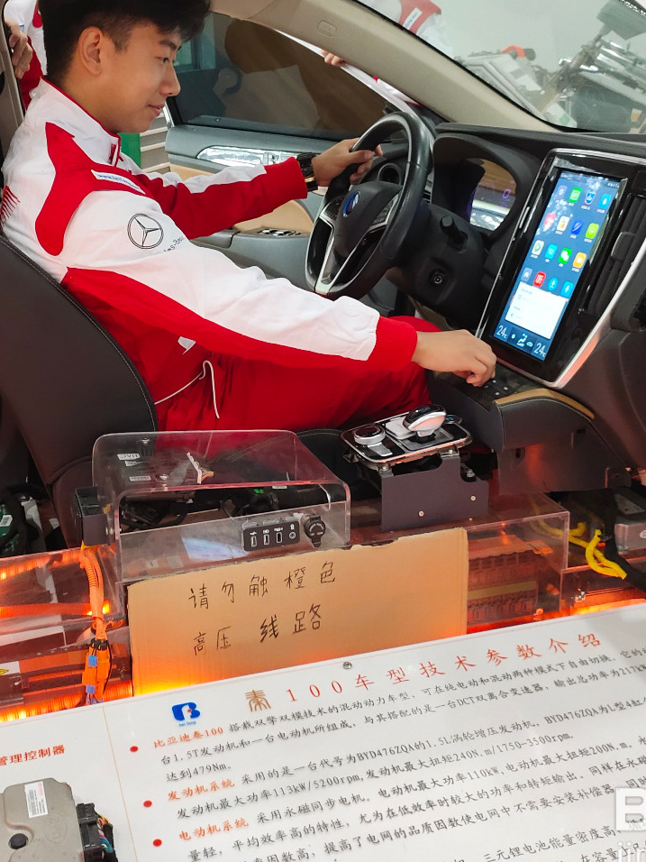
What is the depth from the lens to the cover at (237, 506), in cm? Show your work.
Edges: (105, 532), (348, 491)
Physical size across the view ~ 37.5 cm
Apparent size = sqrt((348 - 105)**2 + (532 - 491)**2) = 246 px
Focal length ~ 960 px
Distance = focal length * physical size / apparent size = 960 * 37.5 / 246 = 146.3 cm
